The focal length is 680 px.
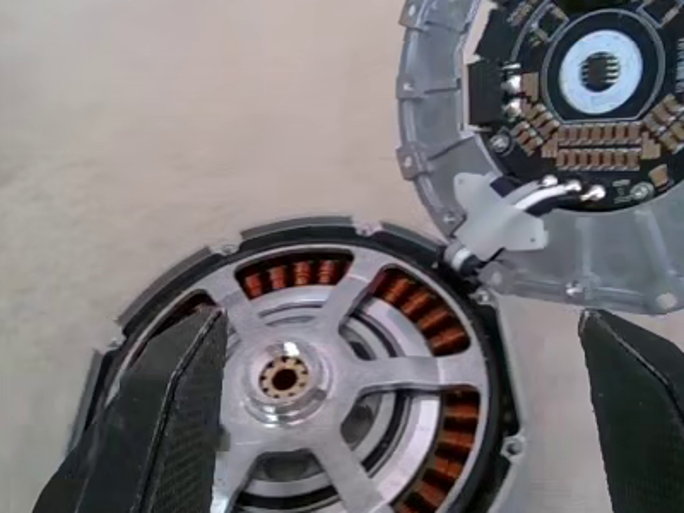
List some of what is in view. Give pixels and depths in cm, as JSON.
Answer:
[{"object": "spoked rotor", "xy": [283, 371], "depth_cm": 13.1}, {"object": "motor housing", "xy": [303, 235], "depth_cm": 15.2}]

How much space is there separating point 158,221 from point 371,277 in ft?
0.37

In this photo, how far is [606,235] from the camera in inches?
4.49

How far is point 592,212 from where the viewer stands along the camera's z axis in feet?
0.38

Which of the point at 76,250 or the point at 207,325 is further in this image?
the point at 76,250

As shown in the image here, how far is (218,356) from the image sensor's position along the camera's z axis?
0.321 feet

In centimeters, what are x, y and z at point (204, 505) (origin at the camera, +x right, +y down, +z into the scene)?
(-1.8, 3.2, 8.7)

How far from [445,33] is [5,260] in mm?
174

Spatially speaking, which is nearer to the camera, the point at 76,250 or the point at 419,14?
the point at 419,14

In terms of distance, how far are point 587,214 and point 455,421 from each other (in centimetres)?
4.4

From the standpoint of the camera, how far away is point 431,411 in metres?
0.12

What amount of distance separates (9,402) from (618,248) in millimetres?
163

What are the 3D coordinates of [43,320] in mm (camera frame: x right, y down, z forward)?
(-92, 20, 207)

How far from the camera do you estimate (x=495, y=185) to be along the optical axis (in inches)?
4.98

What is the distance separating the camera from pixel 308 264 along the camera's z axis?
0.15 m

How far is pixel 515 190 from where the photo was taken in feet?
0.39

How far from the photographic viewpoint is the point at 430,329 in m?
0.13

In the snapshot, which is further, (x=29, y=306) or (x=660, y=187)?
(x=29, y=306)
